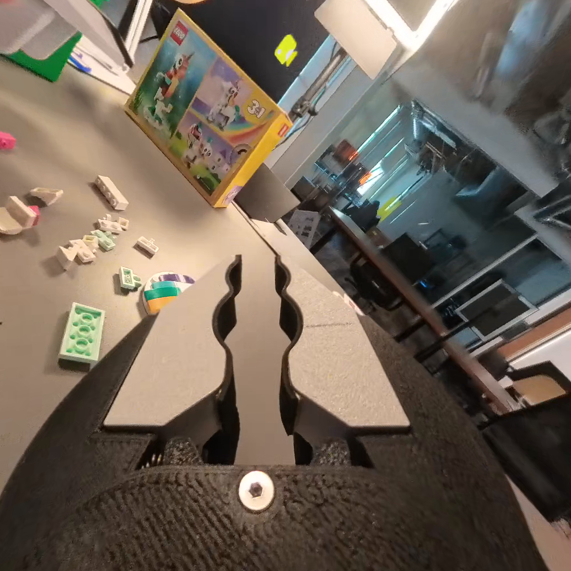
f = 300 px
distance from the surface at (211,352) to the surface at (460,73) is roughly 568.5 centimeters
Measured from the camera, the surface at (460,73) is 432.0 centimeters away.
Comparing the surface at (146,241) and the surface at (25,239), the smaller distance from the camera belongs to the surface at (25,239).
